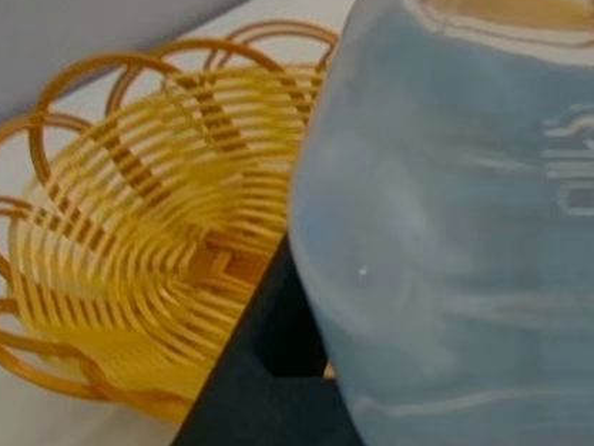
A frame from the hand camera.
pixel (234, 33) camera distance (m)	0.366
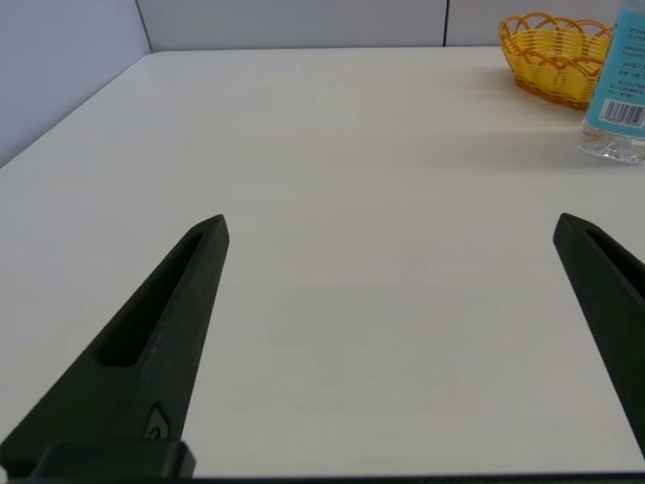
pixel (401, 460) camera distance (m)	0.169
